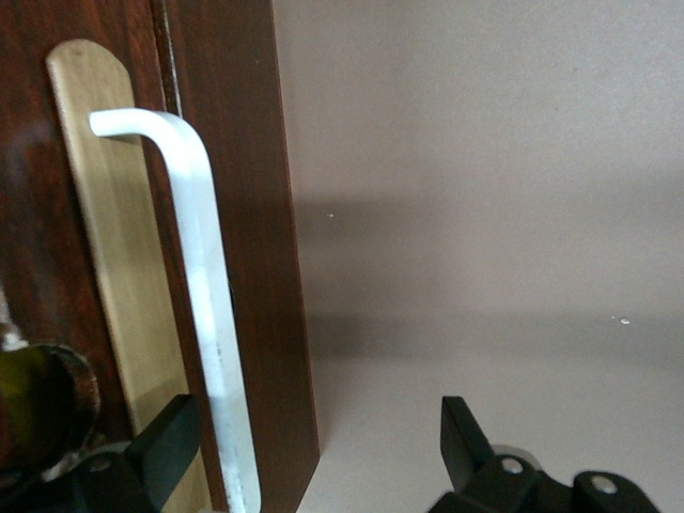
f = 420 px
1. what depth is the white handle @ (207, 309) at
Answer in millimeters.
133 millimeters
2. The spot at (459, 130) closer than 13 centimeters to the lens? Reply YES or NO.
NO
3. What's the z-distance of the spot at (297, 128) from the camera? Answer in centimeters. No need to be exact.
27 centimeters
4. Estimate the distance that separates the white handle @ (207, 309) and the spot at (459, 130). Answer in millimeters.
182 millimeters
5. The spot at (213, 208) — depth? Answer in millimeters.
134 millimeters
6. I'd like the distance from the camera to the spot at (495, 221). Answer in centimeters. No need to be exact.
25 centimeters
